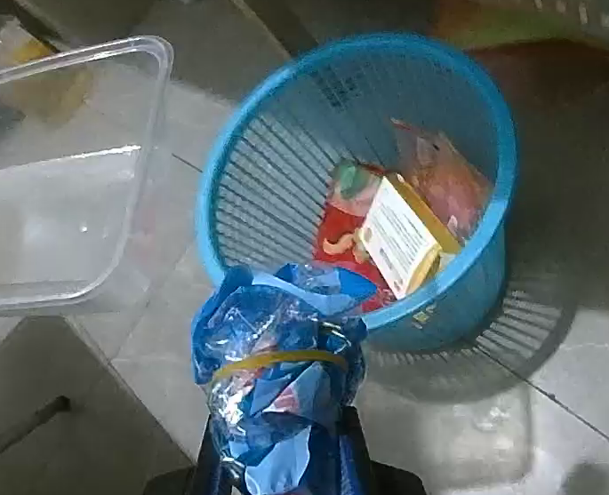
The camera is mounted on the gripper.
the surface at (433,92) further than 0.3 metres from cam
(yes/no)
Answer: yes
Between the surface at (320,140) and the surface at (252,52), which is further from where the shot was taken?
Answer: The surface at (252,52).
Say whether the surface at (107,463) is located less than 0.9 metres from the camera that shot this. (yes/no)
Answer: yes
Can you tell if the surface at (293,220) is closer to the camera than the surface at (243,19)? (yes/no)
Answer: yes
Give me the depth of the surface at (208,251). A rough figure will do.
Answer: Depth: 0.42 metres.
